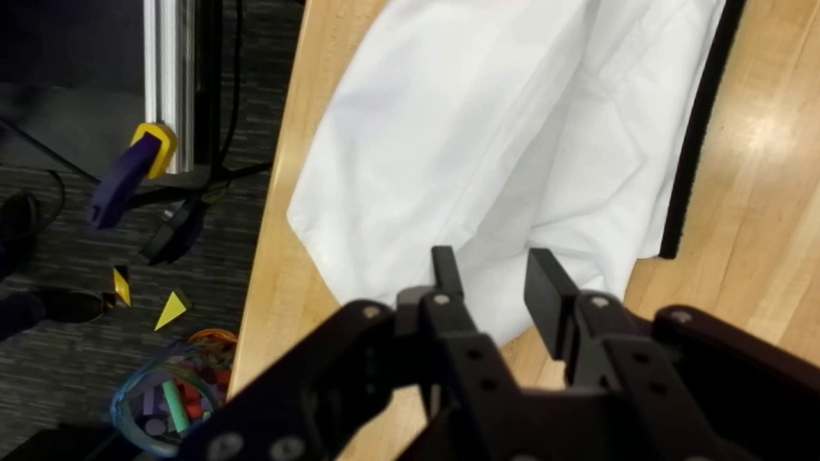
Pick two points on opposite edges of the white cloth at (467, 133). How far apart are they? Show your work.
Real span ≈ 25.8 cm
Endpoints: (333, 97), (670, 188)
Span in pixels = sqrt((670 - 333)^2 + (188 - 97)^2) = 349 px
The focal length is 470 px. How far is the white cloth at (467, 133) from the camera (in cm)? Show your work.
Distance = focal length * real span / span in pixels = 470 * 25.8 / 349 = 34.7 cm
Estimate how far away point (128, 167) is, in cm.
34.1
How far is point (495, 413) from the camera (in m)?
0.078
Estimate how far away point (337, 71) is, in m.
0.365
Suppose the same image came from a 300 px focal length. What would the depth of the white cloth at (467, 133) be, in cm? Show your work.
Distance = focal length * real span / span in pixels = 300 * 25.8 / 349 = 22.2 cm
